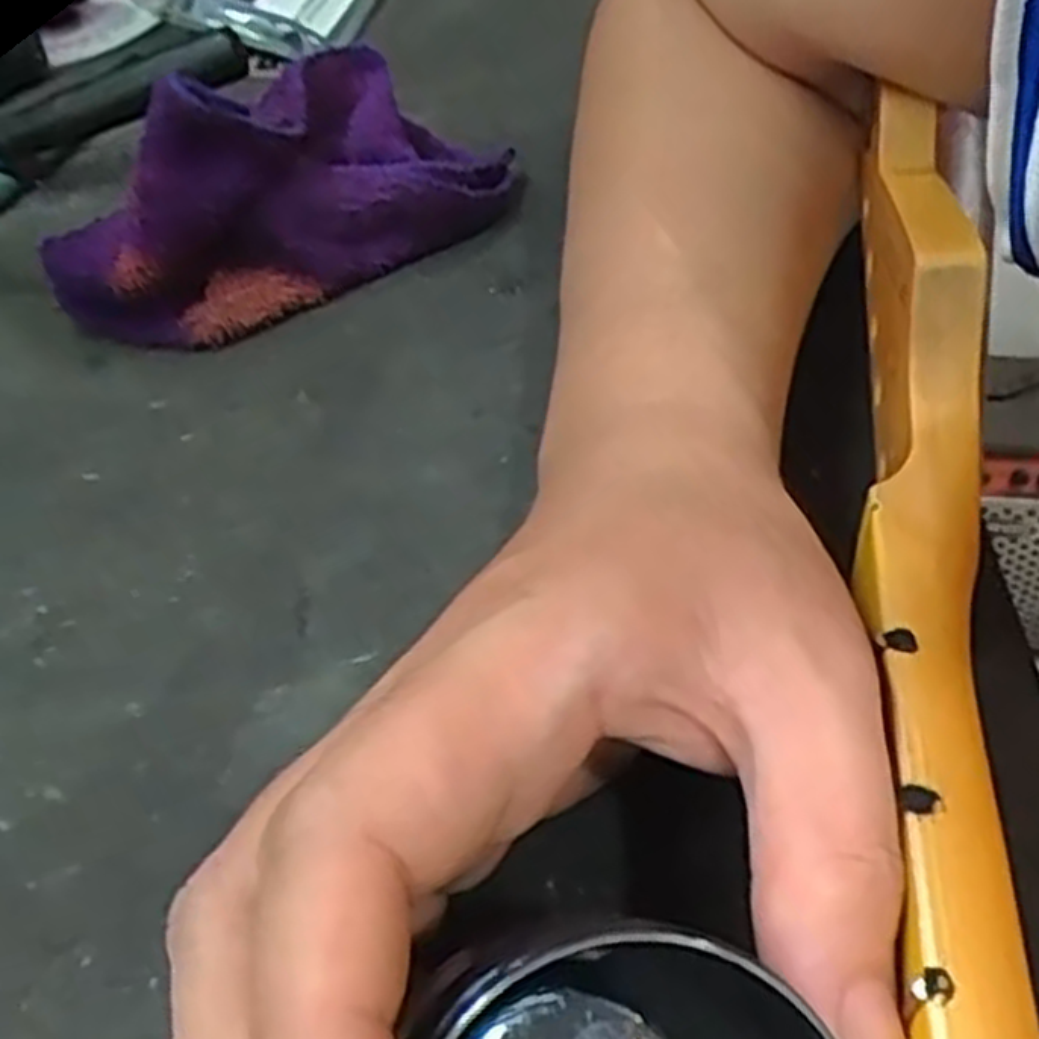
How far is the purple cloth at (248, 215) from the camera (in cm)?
39.7
